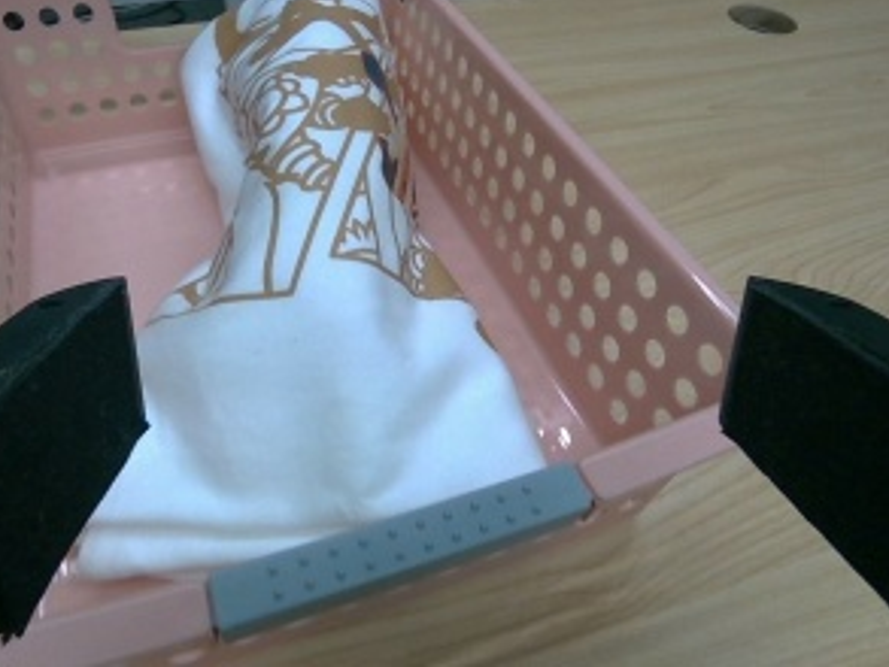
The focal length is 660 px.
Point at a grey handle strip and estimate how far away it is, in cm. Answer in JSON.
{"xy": [265, 592], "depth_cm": 12.2}
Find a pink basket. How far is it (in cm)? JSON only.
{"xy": [56, 183], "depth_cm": 32.5}
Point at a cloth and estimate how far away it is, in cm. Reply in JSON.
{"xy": [338, 416], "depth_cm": 18.2}
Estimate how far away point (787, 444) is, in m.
0.084
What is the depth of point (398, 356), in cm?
19.0
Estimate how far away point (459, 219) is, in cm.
31.3
